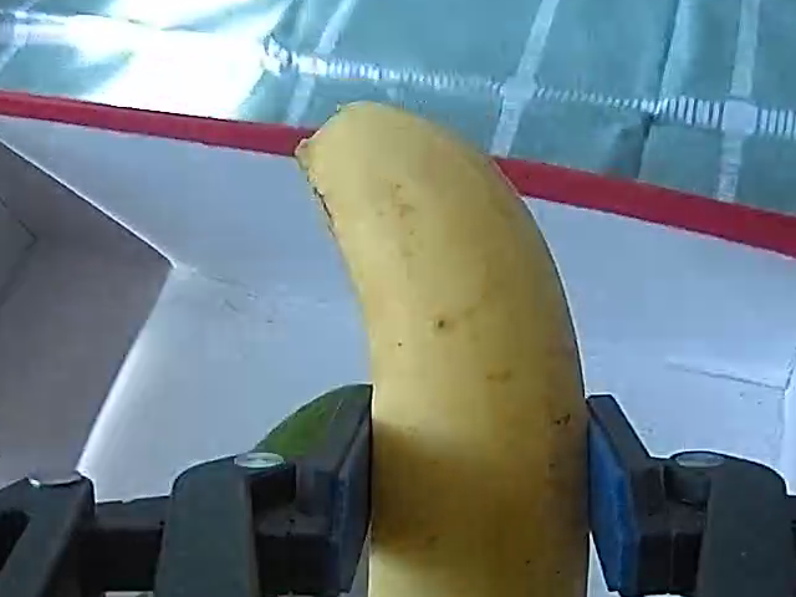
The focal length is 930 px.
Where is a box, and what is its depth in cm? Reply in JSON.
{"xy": [40, 287], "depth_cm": 34.4}
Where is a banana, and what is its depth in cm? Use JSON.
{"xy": [475, 518], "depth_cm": 11.4}
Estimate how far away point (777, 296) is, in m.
0.246
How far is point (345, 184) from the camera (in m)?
0.142
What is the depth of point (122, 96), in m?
0.399
